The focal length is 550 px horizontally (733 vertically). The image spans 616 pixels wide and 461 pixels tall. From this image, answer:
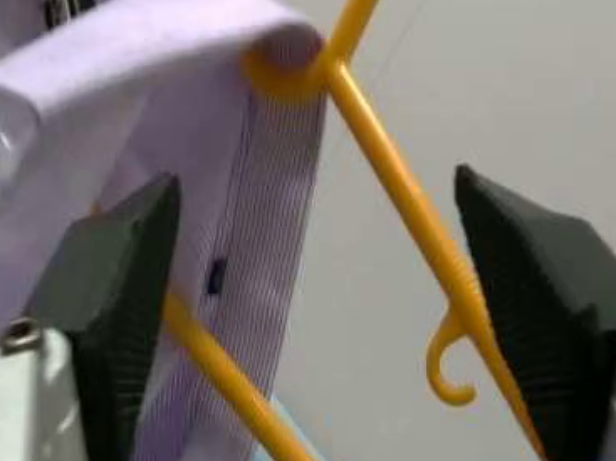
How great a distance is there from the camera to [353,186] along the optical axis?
695 mm

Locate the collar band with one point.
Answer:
(161, 19)

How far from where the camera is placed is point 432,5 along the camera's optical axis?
715mm

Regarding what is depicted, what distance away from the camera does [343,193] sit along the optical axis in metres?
0.697

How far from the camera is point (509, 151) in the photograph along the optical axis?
658mm

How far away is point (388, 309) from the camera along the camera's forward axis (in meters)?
0.657

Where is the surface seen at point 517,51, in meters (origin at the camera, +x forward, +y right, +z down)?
(0.677, 0.255, -0.165)

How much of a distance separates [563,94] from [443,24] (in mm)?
157

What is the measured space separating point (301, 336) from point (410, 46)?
314 millimetres

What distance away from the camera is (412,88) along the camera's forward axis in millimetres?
700

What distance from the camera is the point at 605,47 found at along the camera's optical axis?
65.6 centimetres

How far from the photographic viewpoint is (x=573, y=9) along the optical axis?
2.208ft

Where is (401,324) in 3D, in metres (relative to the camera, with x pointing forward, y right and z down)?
(0.651, 0.109, 0.082)
